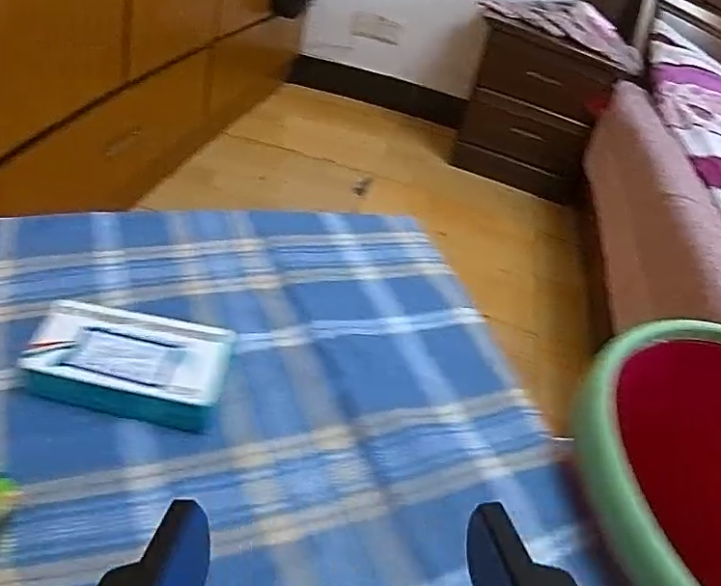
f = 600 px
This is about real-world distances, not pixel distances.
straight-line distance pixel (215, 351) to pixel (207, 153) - 1.5 m
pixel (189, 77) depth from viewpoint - 1.3 m
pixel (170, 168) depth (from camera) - 1.4 m
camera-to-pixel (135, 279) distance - 0.3 m
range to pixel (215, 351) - 0.3 m
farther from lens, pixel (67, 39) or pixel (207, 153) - pixel (207, 153)
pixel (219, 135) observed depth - 1.7 m
